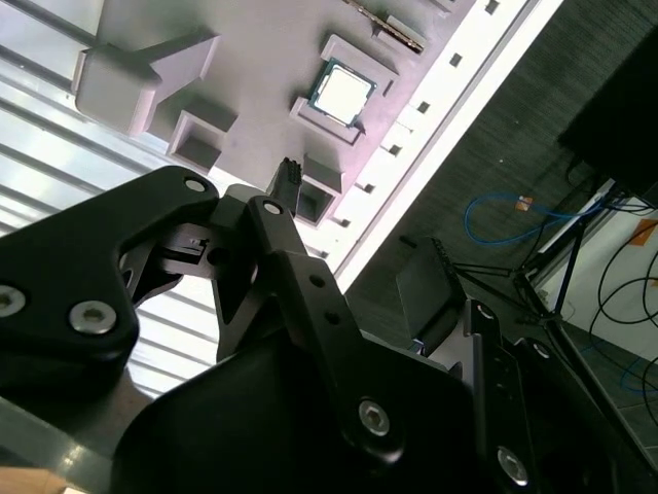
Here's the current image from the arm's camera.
1. In this picture, how far from the camera is point (143,150) (cm)? Roughly is fine. Reply in plain English.
Looking through the camera, point (143,150) is about 34 centimetres away.
2. Say which is more distant from the camera: point (506,325) or point (416,74). Reply in plain English.
Out of point (506,325) and point (416,74), the one further from the camera is point (506,325).
3. From the camera, how far is the cpu at (341,93) (cm)? Roughly is fine. Reply in plain English.
Relative to the camera, the cpu at (341,93) sits at a depth of 29 centimetres.
